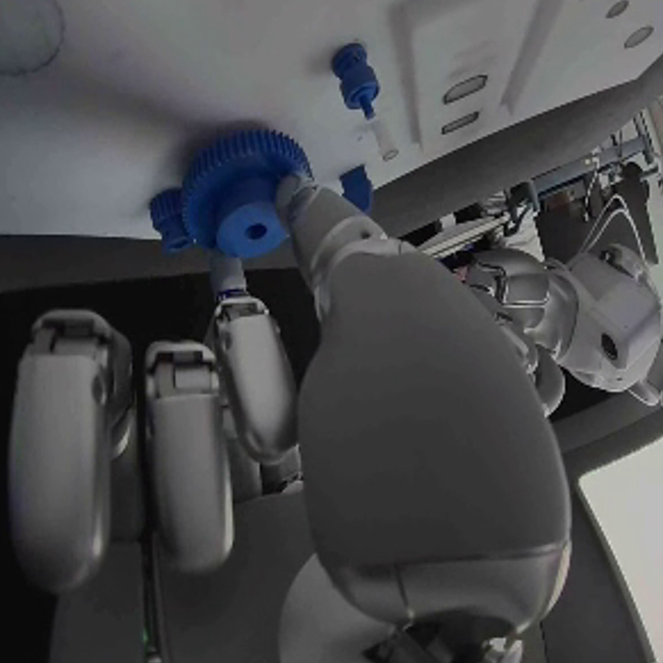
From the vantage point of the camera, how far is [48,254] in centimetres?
11.5

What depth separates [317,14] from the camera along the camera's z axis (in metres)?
0.073

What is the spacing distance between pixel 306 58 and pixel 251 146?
0.127ft

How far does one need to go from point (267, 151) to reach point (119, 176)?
6.6 cm

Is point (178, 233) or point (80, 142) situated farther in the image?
point (178, 233)

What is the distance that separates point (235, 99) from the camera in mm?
96

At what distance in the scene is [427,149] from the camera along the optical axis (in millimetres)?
196

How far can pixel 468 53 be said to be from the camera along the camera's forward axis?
0.103 meters

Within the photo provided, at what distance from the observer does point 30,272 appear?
0.112 metres

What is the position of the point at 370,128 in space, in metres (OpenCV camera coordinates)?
(0.022, -0.088, 0.153)

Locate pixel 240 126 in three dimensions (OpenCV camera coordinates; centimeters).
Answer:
(-3.7, -6.8, 11.2)

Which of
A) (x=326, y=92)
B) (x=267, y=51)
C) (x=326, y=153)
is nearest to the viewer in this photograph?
(x=267, y=51)

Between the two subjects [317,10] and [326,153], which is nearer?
[317,10]

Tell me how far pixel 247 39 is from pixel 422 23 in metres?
0.060

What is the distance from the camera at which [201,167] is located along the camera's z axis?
0.111 metres

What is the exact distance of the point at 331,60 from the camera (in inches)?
3.75

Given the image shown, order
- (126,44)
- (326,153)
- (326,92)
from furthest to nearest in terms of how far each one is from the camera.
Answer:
(326,153) → (326,92) → (126,44)

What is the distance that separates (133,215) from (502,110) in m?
0.233

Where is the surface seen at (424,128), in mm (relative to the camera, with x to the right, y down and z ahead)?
(56, -94, 161)

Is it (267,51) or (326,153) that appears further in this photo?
(326,153)

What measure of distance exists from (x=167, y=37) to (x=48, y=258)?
12.3cm

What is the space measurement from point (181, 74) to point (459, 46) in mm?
106

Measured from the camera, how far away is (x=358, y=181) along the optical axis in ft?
0.643
